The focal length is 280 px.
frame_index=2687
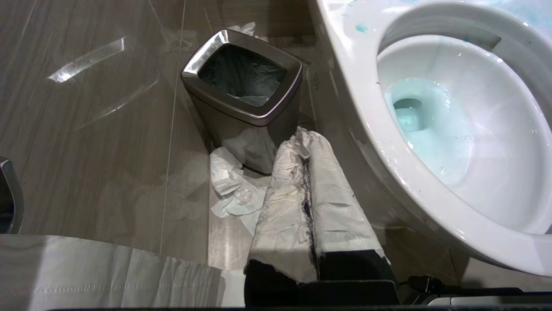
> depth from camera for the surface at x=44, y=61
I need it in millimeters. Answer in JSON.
{"result_mm": 238}
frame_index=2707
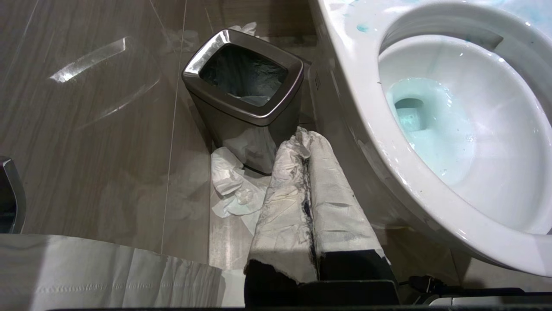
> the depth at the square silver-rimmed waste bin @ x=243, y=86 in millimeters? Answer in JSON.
{"result_mm": 719}
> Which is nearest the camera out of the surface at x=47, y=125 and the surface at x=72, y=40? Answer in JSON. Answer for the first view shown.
{"result": "surface at x=47, y=125"}
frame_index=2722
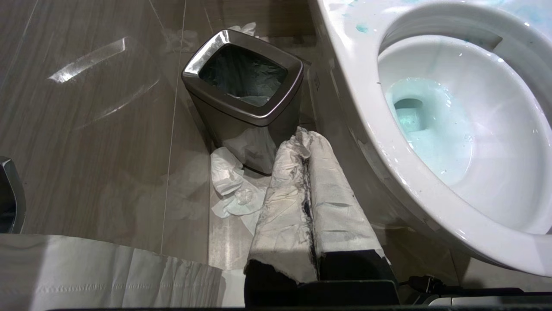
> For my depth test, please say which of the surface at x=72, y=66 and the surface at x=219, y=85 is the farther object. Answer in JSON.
{"result": "surface at x=219, y=85"}
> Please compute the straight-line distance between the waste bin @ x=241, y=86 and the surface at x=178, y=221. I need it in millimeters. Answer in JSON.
{"result_mm": 375}
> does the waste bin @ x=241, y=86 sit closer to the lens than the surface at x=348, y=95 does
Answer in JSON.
{"result": false}
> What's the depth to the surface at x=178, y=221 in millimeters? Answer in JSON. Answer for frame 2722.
{"result_mm": 508}
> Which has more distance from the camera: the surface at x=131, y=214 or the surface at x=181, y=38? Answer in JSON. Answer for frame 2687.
{"result": "surface at x=181, y=38"}
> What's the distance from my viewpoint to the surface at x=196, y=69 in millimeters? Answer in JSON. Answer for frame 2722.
{"result_mm": 589}
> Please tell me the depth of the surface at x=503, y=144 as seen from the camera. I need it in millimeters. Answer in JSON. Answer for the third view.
{"result_mm": 498}
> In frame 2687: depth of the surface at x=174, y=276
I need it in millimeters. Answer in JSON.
{"result_mm": 272}
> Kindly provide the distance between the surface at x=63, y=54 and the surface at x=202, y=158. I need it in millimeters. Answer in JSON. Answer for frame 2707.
{"result_mm": 468}
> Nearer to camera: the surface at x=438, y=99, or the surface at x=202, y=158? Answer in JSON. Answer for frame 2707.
{"result": "surface at x=438, y=99"}
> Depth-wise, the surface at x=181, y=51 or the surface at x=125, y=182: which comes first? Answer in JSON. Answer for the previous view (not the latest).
{"result": "surface at x=125, y=182"}
